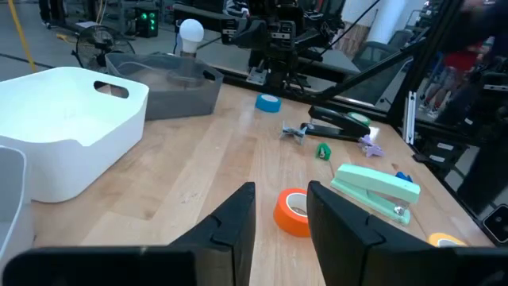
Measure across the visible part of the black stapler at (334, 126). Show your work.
Physical span ≈ 5.8 cm
Opposite edges: (333, 138), (337, 112)
Span in pixels = √((337 - 333)² + (138 - 112)²) = 26 px
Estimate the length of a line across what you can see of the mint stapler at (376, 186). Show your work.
Physical span ≈ 5.4 cm
Opposite edges: (368, 206), (383, 173)
Span in pixels = √((383 - 368)² + (206 - 173)²) = 36 px
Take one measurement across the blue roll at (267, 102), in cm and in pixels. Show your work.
Physical span ≈ 5.9 cm
Opposite edges: (256, 100), (280, 106)
Span in pixels = √((280 - 256)² + (106 - 100)²) = 25 px
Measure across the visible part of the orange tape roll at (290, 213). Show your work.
Physical span ≈ 5.7 cm
Opposite edges: (289, 189), (292, 234)
Span in pixels = √((292 - 289)² + (234 - 189)²) = 45 px
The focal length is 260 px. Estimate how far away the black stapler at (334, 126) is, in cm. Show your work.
Depth = focal length × physical span / span in pixels = 260 × 5.8 / 26 = 58.0 cm
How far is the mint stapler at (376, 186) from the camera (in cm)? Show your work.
Depth = focal length × physical span / span in pixels = 260 × 5.4 / 36 = 39.0 cm
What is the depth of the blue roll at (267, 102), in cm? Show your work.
Depth = focal length × physical span / span in pixels = 260 × 5.9 / 25 = 61.4 cm
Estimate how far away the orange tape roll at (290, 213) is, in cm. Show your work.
Depth = focal length × physical span / span in pixels = 260 × 5.7 / 45 = 32.9 cm
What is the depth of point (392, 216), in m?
0.369
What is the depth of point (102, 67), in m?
2.309
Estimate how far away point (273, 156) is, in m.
0.450
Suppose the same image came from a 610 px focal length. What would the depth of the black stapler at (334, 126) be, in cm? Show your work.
Depth = focal length × physical span / span in pixels = 610 × 5.8 / 26 = 136.1 cm
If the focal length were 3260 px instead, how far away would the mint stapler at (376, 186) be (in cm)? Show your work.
Depth = focal length × physical span / span in pixels = 3260 × 5.4 / 36 = 489.0 cm
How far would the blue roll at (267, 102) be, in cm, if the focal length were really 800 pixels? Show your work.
Depth = focal length × physical span / span in pixels = 800 × 5.9 / 25 = 188.8 cm
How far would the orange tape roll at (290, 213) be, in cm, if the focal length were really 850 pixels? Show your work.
Depth = focal length × physical span / span in pixels = 850 × 5.7 / 45 = 107.7 cm
